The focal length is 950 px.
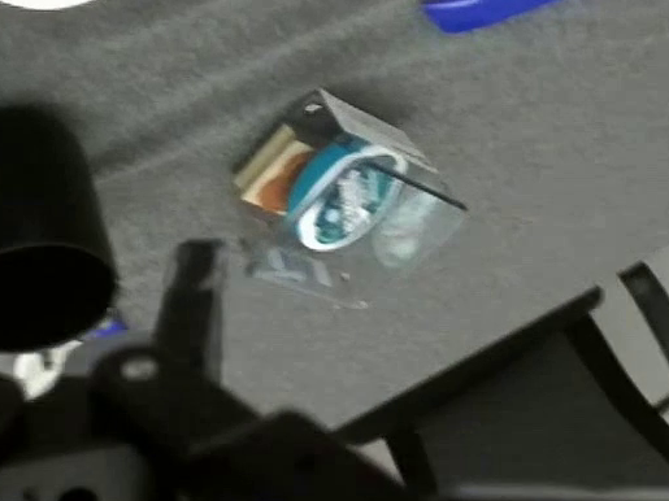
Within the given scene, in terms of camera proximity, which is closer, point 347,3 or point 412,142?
point 347,3

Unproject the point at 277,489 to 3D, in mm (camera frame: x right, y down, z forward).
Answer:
(-5, 22, 89)

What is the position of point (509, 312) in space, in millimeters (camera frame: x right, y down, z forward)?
(153, 53, 840)

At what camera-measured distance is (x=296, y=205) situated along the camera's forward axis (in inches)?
21.40

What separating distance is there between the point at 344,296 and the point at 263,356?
0.544 ft

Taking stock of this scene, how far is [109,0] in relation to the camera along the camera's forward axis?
460 mm

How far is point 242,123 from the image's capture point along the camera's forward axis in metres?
0.554

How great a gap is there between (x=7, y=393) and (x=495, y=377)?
65.94 inches

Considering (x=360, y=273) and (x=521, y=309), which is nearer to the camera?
(x=360, y=273)

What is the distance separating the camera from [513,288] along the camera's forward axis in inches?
32.07

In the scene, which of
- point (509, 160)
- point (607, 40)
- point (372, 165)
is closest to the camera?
point (372, 165)

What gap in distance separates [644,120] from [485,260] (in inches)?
6.45

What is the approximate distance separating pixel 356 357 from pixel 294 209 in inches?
11.63

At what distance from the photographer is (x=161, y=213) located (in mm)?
589

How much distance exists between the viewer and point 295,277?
587 mm

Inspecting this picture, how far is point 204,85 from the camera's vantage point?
0.522 m

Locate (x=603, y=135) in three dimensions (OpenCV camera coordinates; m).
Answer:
(0.194, -0.084, 0.689)

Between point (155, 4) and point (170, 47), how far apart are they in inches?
1.14

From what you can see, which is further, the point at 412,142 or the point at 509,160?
the point at 509,160

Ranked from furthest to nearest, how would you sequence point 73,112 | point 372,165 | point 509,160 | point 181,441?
point 509,160
point 372,165
point 73,112
point 181,441

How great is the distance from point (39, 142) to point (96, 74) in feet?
0.152

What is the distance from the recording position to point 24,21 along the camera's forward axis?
453 millimetres

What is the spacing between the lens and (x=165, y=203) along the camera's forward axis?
0.585 meters
